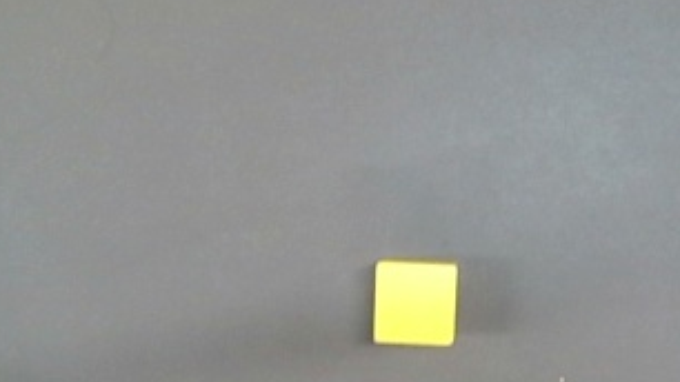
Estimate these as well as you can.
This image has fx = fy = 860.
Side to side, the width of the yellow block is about 1.9 in.
